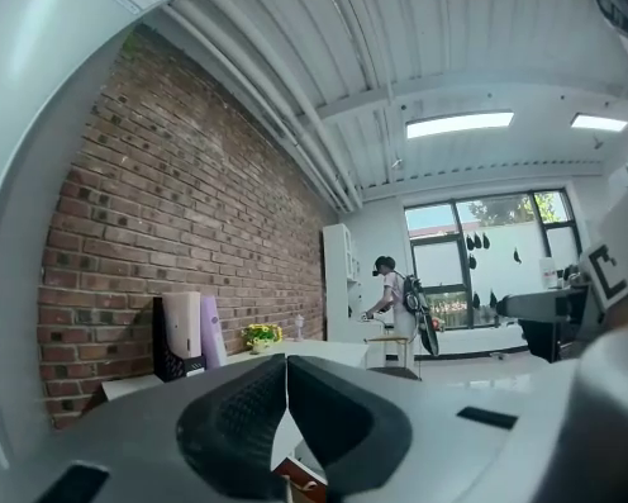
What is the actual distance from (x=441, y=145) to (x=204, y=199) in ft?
10.614

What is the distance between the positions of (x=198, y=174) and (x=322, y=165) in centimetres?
169.3

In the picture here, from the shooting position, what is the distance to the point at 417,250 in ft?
11.272

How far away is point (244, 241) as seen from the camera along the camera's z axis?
3.910ft

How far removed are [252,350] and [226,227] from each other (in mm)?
771

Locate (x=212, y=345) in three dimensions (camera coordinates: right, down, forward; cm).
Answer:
(-34.8, 33.2, 56.5)

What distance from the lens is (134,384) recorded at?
40.2cm

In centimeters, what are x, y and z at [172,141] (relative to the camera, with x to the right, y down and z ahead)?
(-70.7, -58.6, 74.6)

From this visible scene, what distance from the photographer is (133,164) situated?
55.8 centimetres

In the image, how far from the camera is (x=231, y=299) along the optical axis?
1.007 m

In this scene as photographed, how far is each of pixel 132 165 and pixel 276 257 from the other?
1.157 meters

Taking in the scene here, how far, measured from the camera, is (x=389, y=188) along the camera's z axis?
3555 mm

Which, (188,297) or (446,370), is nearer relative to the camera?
(188,297)

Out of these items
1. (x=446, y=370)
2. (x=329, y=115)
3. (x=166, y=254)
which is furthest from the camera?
(x=446, y=370)

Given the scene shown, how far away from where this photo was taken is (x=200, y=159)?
0.914 m

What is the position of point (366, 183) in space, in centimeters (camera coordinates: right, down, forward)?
(102.2, -130.2, 356.4)

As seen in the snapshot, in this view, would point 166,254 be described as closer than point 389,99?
Yes

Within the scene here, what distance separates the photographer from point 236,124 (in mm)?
1254

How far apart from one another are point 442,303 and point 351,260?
78.15 inches

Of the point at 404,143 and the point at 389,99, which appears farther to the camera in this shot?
the point at 404,143

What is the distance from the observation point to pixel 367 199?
12.062 ft

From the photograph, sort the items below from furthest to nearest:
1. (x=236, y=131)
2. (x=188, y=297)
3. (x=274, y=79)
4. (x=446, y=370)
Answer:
(x=446, y=370)
(x=274, y=79)
(x=236, y=131)
(x=188, y=297)

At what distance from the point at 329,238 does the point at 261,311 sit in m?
1.485
